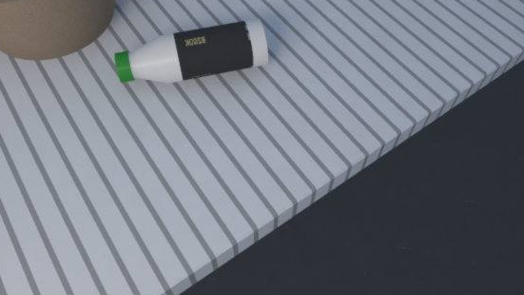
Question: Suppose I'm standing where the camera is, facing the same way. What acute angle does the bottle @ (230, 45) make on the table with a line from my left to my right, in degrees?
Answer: Roughly 14°

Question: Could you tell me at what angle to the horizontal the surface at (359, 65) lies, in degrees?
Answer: Roughly 0°

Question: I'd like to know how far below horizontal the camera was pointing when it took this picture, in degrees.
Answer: Roughly 59°

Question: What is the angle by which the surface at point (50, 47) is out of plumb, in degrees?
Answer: Roughly 15°

